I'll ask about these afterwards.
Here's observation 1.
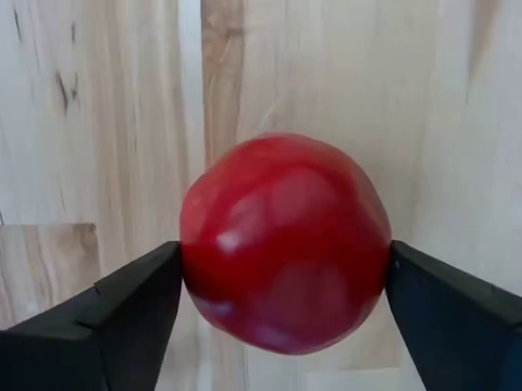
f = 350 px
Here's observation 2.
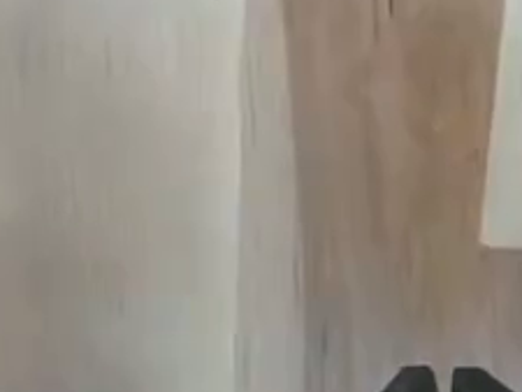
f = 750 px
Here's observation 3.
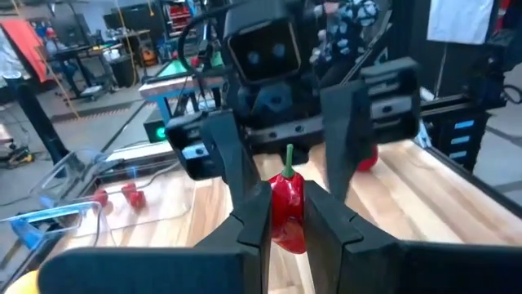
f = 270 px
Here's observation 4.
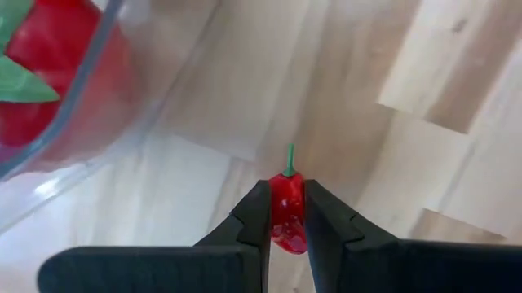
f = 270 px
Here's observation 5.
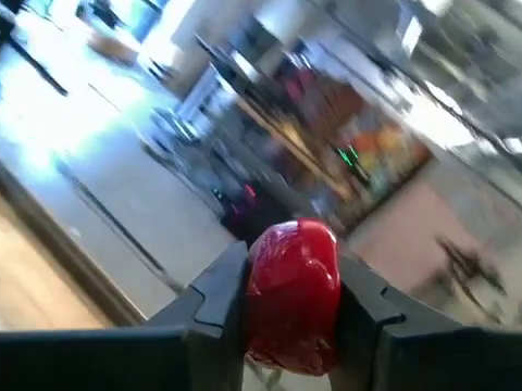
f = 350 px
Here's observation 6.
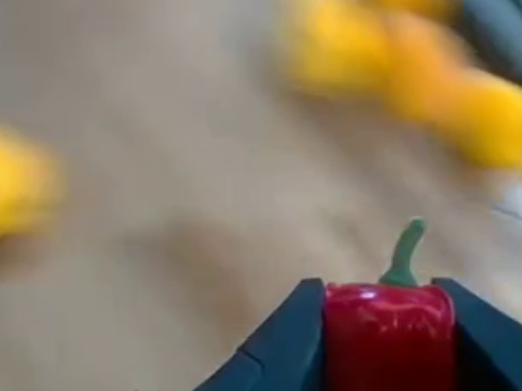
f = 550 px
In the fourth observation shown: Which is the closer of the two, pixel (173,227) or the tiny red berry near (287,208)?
Between pixel (173,227) and the tiny red berry near (287,208), the one closer to the camera is the tiny red berry near (287,208).
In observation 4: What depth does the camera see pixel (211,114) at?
Pixel (211,114) has a depth from the camera of 12.1 cm.
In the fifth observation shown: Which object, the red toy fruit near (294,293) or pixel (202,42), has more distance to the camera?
Comparing how far the red toy fruit near (294,293) and pixel (202,42) are from the camera, the farther is pixel (202,42).
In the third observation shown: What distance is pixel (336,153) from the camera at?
The estimated depth of pixel (336,153) from the camera is 14.6 cm.
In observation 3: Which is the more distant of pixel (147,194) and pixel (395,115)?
Of pixel (147,194) and pixel (395,115), the camera is farther from pixel (147,194).
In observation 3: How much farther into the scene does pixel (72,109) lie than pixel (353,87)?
Behind pixel (353,87), at a greater camera distance, sits pixel (72,109), by 409.4 cm.
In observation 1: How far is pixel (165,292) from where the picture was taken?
Pixel (165,292) sits 8.9 cm from the camera.
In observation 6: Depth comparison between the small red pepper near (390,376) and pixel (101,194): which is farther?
Of the small red pepper near (390,376) and pixel (101,194), the more remote from the camera is pixel (101,194).
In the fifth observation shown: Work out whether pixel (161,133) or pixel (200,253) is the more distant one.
Comparing how far pixel (161,133) and pixel (200,253) are from the camera, the farther is pixel (161,133).
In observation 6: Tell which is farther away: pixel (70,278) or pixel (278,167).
Between pixel (70,278) and pixel (278,167), the more distant from the lens is pixel (278,167).
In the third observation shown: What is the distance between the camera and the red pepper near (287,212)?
The red pepper near (287,212) is at a depth of 9.8 cm.
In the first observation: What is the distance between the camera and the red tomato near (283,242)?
The range from the camera to the red tomato near (283,242) is 8.6 cm.
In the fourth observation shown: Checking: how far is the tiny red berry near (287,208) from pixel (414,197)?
Measured point to point, the tiny red berry near (287,208) and pixel (414,197) are 6.5 cm apart.
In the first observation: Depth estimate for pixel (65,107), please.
The image puts pixel (65,107) at a depth of 12.0 cm.
